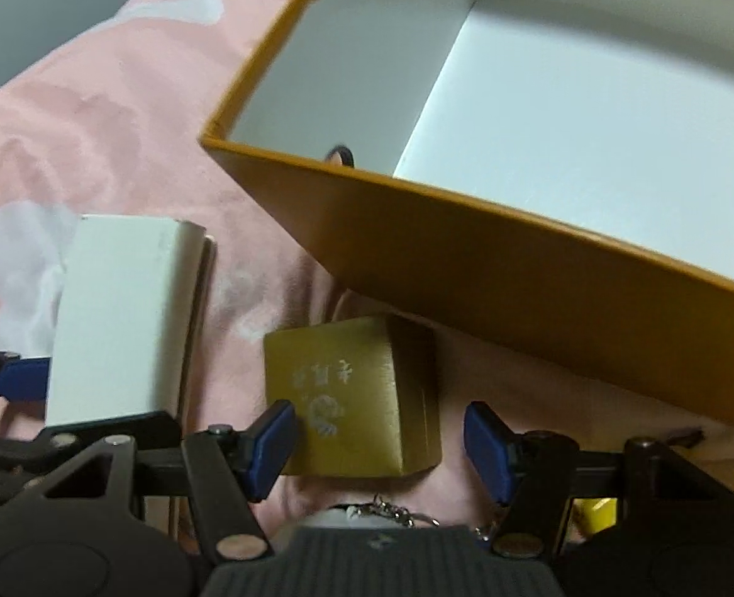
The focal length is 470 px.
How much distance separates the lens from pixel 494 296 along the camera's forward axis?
140 millimetres

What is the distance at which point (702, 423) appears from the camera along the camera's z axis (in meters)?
0.16

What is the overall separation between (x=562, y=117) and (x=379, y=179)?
0.532 feet

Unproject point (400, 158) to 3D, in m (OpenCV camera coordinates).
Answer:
(0.016, -0.069, 0.224)

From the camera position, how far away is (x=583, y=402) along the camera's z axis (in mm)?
179

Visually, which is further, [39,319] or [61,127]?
[61,127]

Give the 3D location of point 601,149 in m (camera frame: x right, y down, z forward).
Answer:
(0.116, -0.075, 0.206)

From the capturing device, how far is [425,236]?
12.1 centimetres

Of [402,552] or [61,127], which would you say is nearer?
[402,552]

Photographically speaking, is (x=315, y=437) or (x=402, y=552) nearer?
(x=402, y=552)

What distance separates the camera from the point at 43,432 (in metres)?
0.12

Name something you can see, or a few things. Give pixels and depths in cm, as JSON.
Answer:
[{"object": "small gold box", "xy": [351, 398], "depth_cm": 15.0}, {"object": "keychain", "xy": [389, 508], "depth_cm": 17.1}]

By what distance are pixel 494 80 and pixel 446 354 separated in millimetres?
147

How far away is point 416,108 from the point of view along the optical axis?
0.22 metres

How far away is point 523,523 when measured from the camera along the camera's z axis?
6.2cm

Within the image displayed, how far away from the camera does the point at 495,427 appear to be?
0.11m

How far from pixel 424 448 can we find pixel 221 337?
0.09 metres

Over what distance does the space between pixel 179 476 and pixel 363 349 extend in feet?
0.26
